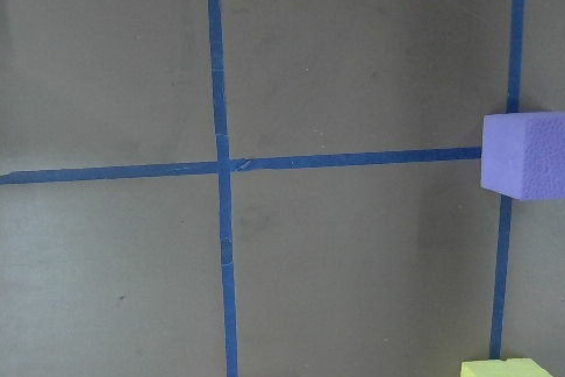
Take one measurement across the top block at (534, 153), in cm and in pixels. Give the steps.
Real span ≈ 6.1 cm
Edges: (534, 113), (534, 199)
Apparent span = 199 − 113 = 86 px
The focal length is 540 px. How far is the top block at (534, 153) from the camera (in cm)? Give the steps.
Distance = focal length × real span ÷ apparent span = 540 × 6.1 ÷ 86 = 38.3 cm
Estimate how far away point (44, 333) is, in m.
0.473
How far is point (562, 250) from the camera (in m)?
0.462
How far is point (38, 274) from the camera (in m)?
0.461
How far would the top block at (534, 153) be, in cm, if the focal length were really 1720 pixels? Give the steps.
Distance = focal length × real span ÷ apparent span = 1720 × 6.1 ÷ 86 = 122.0 cm
